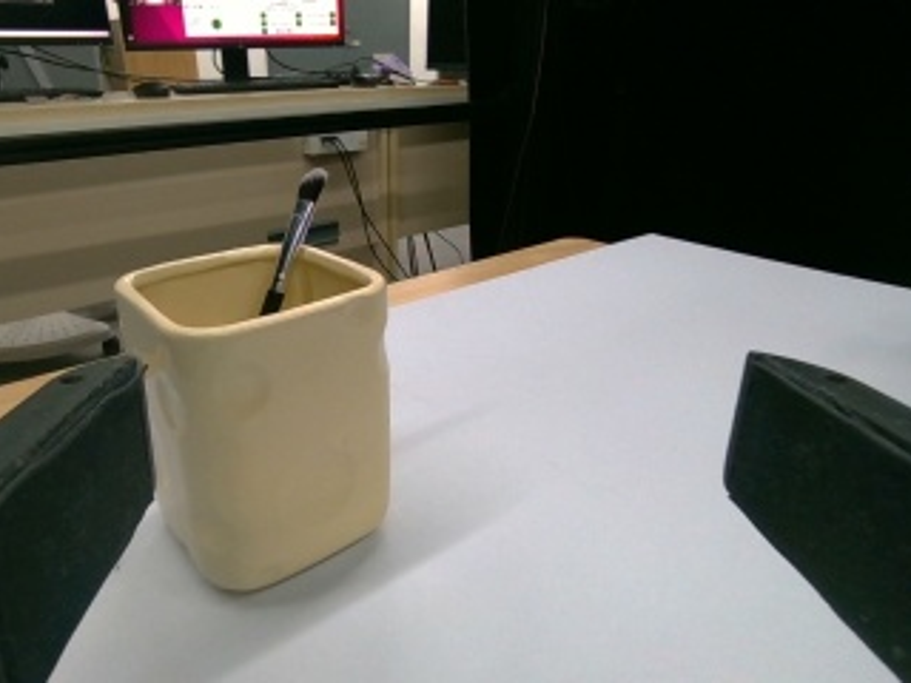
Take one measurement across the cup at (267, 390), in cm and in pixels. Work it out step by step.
Real span ≈ 13.1 cm
Endpoints: (239, 248), (303, 568)
Span in the image = √((303 − 239)² + (568 − 248)²) = 326 px
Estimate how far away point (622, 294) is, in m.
0.52
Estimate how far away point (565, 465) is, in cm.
30.1
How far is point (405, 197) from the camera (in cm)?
179.4
